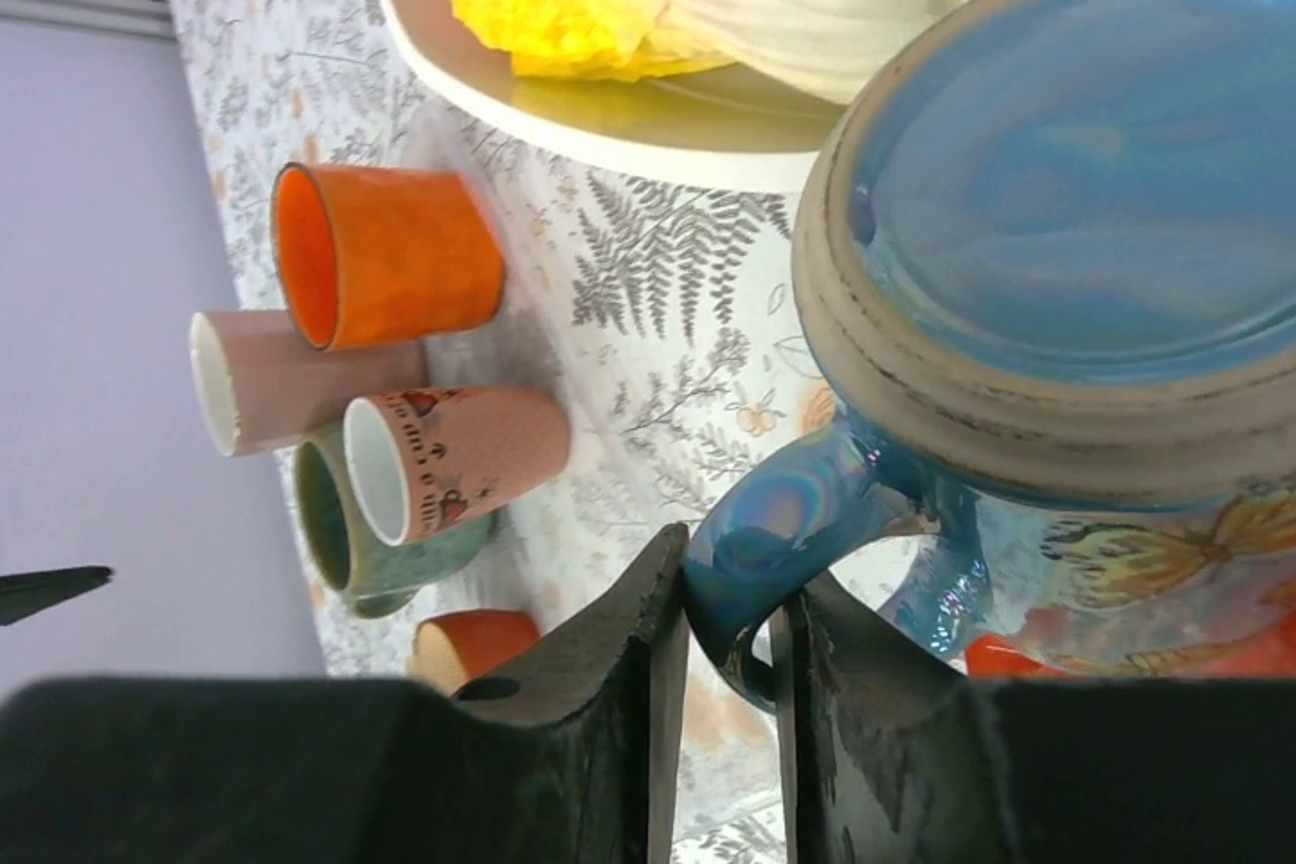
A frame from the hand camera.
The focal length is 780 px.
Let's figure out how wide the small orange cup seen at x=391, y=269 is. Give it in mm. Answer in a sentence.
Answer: A gripper closing on the small orange cup seen at x=391, y=269 needs an opening of about 81 millimetres.
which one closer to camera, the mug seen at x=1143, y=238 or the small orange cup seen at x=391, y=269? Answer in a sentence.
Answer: The nearer to the camera, of the mug seen at x=1143, y=238 and the small orange cup seen at x=391, y=269, is the mug.
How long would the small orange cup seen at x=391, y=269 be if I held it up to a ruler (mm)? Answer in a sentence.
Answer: The overall length of the small orange cup seen at x=391, y=269 works out to 115 millimetres.
